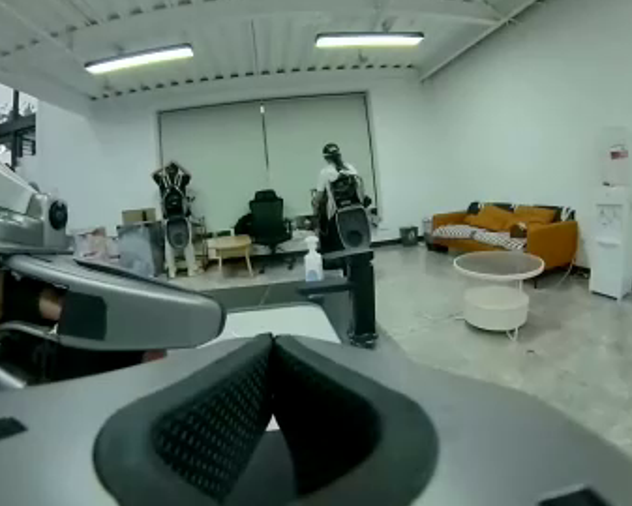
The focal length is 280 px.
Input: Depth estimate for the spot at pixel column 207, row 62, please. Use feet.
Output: 10.4 ft, roughly.
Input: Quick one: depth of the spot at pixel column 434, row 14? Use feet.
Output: Estimated at 7.6 ft.
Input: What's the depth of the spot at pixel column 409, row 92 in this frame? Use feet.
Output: The depth is 14.5 ft.
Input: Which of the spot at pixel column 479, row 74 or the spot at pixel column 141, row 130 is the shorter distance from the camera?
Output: The spot at pixel column 479, row 74, by the look of it.
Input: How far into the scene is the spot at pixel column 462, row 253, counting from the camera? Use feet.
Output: It's roughly 12.0 ft from the lens.
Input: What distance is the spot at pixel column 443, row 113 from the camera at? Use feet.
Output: Around 13.9 ft.
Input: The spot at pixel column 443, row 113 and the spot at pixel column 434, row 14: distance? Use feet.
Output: About 6.8 ft, straight-line.
